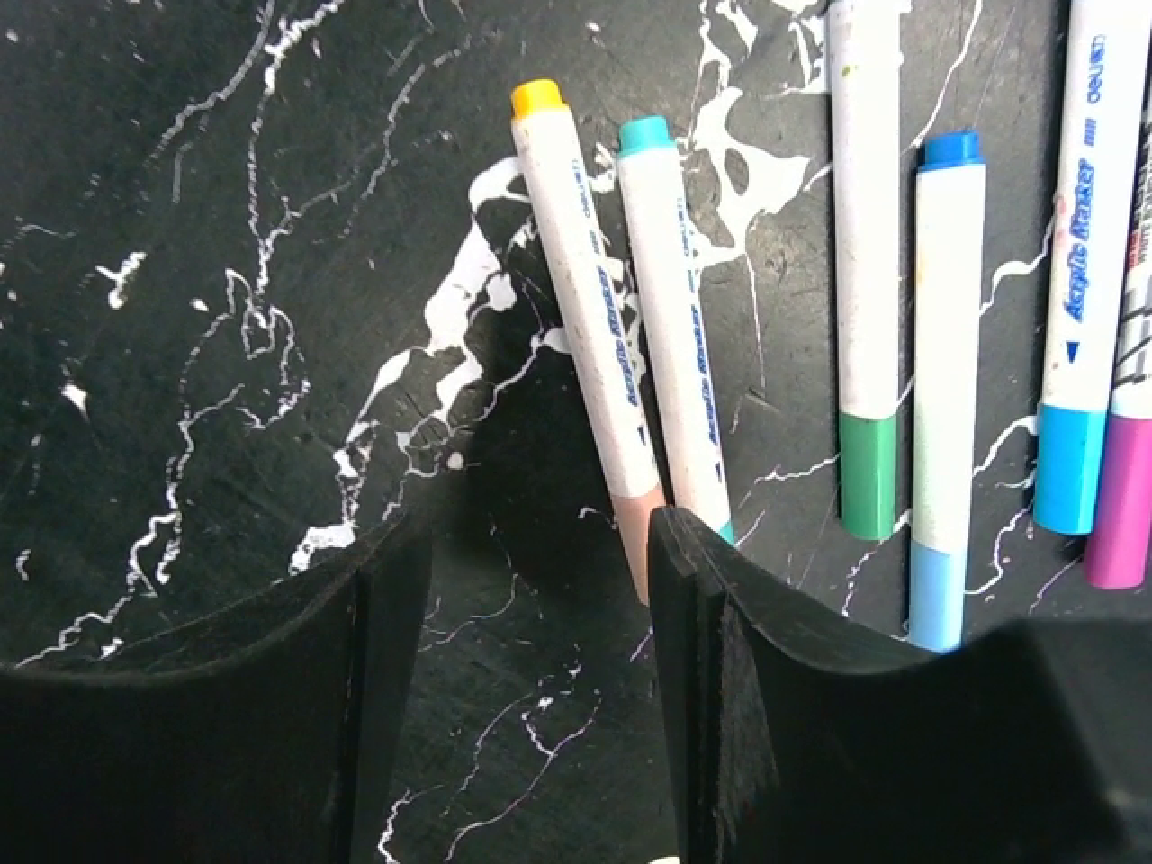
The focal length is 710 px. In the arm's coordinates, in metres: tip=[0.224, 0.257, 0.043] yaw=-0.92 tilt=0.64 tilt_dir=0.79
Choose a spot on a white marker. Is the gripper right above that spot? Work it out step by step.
White marker: at (546, 139)
Where the gripper would land: (553, 478)
Error right in the picture ≈ 0.000 m
Error up in the picture ≈ 0.077 m
Picture right, in the arm's axes = (cos(yaw), sin(yaw)) = (cos(-0.92), sin(-0.92)) = (0.606, -0.796)
Picture up, in the arm's axes = (-sin(yaw), cos(yaw)) = (0.796, 0.606)
Move = error right · picture right + error up · picture up = 0.000 · (0.606, -0.796) + 0.077 · (0.796, 0.606) = (0.061, 0.047) m
New position = tip + move = (0.224, 0.257) + (0.061, 0.047) = (0.285, 0.304) m
Distance to move = √(0.061² + 0.047²) = 0.077 m
Lined up (within 0.02 m)? 0.077 ≥ 0.02, so no
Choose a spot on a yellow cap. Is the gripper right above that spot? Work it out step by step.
Yellow cap: at (533, 98)
Where the gripper would land: (553, 478)
Error right in the picture ≈ -0.003 m
Error up in the picture ≈ 0.085 m
Picture right, in the arm's axes = (cos(yaw), sin(yaw)) = (cos(-0.92), sin(-0.92)) = (0.606, -0.796)
Picture up, in the arm's axes = (-sin(yaw), cos(yaw)) = (0.796, 0.606)
Move = error right · picture right + error up · picture up = -0.003 · (0.606, -0.796) + 0.085 · (0.796, 0.606) = (0.066, 0.054) m
New position = tip + move = (0.224, 0.257) + (0.066, 0.054) = (0.290, 0.311) m
Distance to move = √(0.066² + 0.054²) = 0.085 m
Lined up (within 0.02 m)? 0.085 ≥ 0.02, so no
